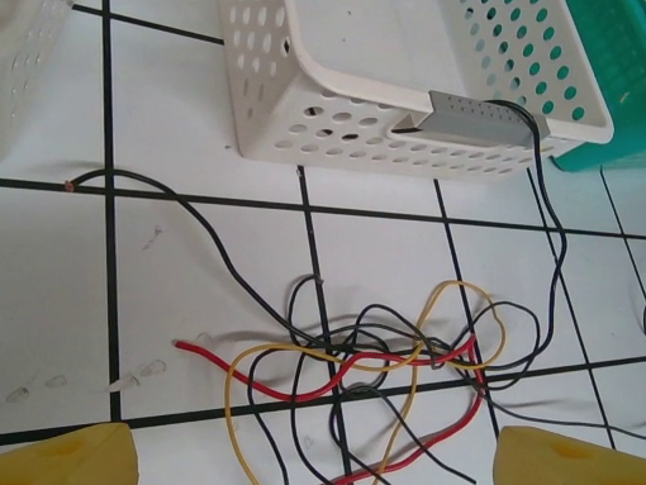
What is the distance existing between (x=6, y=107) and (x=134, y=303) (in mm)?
87

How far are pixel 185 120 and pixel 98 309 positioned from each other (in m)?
0.106

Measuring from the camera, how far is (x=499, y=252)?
1.096 feet

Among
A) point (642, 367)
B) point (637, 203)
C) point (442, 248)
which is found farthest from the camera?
point (637, 203)

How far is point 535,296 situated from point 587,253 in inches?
3.22

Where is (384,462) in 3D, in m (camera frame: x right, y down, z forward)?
(0.028, 0.102, 0.227)

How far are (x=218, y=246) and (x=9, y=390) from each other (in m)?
0.101

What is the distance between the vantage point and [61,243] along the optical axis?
7.93 inches

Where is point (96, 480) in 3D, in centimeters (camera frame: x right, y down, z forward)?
(-3.6, 3.8, 7.6)

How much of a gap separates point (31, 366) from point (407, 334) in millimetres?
176

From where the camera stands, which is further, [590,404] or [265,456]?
[590,404]

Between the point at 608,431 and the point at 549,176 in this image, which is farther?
the point at 549,176

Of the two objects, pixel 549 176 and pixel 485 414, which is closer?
pixel 485 414

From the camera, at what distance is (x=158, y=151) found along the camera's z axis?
0.785 feet

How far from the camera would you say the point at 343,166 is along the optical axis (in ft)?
0.936

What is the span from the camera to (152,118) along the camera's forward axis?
0.244 metres

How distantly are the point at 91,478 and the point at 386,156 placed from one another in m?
0.231

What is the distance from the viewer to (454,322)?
291 mm

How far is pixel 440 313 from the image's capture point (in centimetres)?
28.9

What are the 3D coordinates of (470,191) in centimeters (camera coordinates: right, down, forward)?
(9.9, -3.4, 34.2)

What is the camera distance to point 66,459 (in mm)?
73

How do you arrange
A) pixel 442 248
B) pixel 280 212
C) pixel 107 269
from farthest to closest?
pixel 442 248 → pixel 280 212 → pixel 107 269

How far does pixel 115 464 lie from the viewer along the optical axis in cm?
8.3
